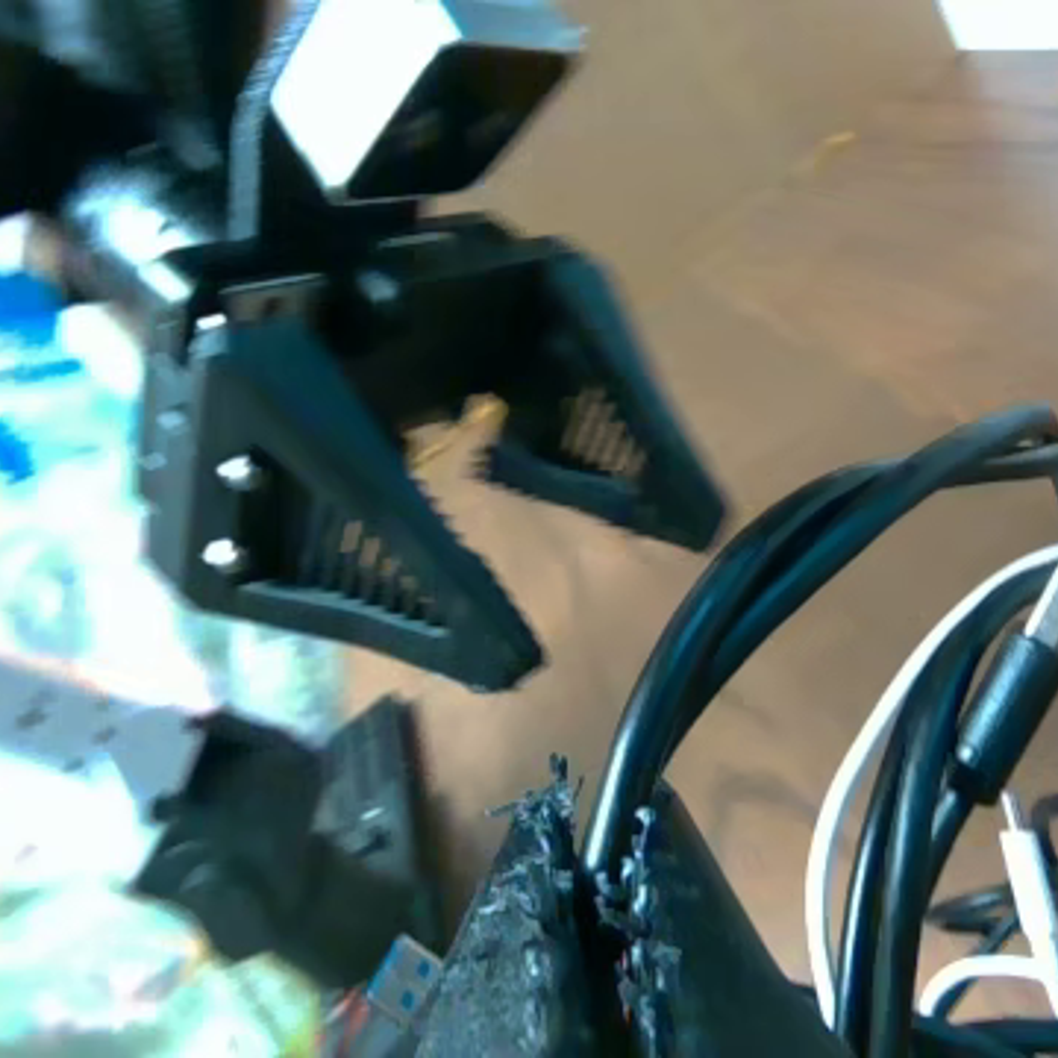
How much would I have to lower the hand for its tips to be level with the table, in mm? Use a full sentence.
The tool tip's height over the table is 280 mm.
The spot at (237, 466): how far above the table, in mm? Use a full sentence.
Measured up from the table, the spot at (237, 466) is at 307 mm.
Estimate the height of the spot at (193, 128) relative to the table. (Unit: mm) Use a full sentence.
Measured up from the table, the spot at (193, 128) is at 355 mm.
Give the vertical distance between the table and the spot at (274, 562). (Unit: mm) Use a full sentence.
Relative to the table, the height of the spot at (274, 562) is 285 mm.
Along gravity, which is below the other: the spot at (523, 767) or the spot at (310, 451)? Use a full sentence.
The one that's lower is the spot at (523, 767).
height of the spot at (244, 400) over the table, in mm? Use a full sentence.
The spot at (244, 400) is 315 mm above the table.
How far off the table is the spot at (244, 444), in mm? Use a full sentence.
Measured up from the table, the spot at (244, 444) is at 309 mm.
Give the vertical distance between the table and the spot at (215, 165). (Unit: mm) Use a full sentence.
Relative to the table, the height of the spot at (215, 165) is 346 mm.
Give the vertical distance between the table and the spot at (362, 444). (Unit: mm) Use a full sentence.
The spot at (362, 444) is 297 mm above the table.
